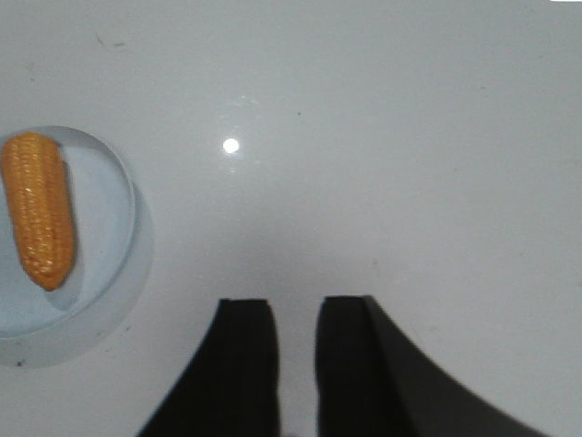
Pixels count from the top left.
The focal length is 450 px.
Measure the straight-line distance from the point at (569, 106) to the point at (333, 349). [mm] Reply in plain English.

From the point at (569, 106) to the point at (333, 349) it is 394 mm.

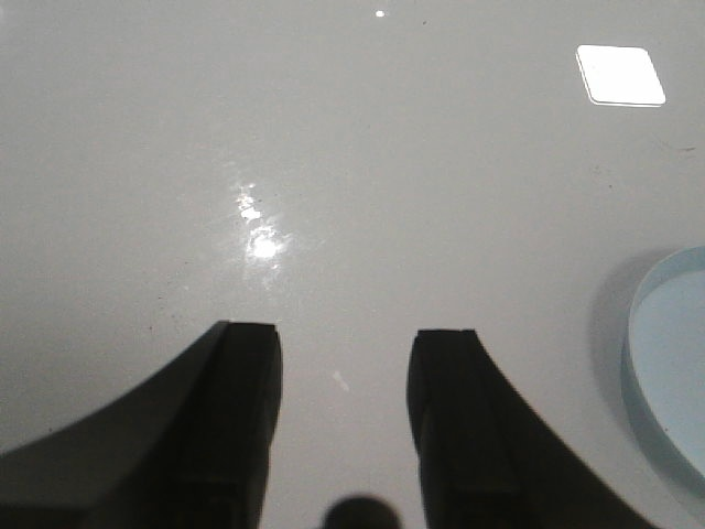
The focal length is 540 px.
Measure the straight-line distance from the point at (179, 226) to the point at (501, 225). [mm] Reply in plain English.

From the point at (179, 226) to the point at (501, 225) it is 239 mm.

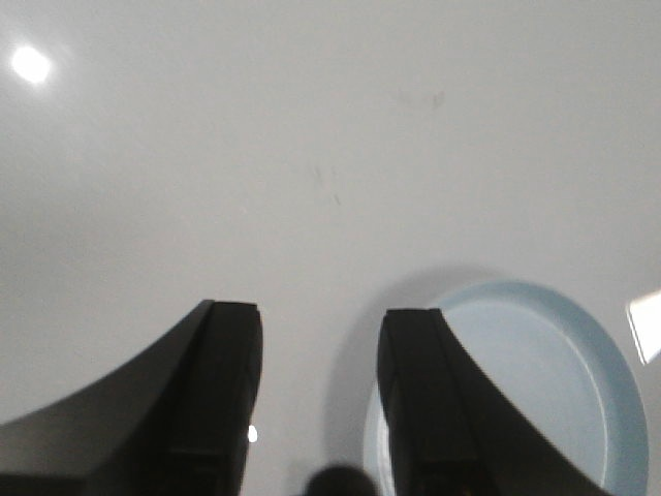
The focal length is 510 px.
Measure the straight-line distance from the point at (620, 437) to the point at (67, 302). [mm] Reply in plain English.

From the point at (620, 437) to the point at (67, 302) it is 336 mm.

